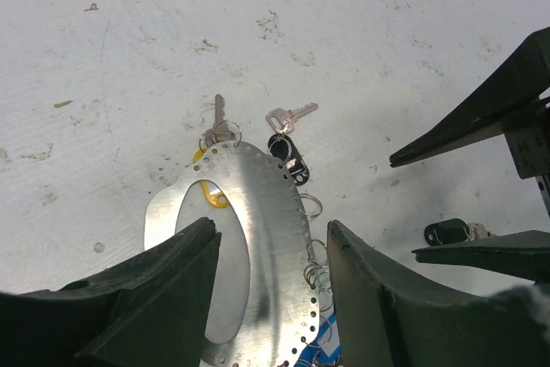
Seen from the wrist camera, the yellow tag is offset from the fingertips by 0.04 m left.
Along where the gripper points, the separation between its tips and the yellow tag is 0.07 m.
The silver key @ (286, 118) lies roughly 0.16 m from the fingertips.
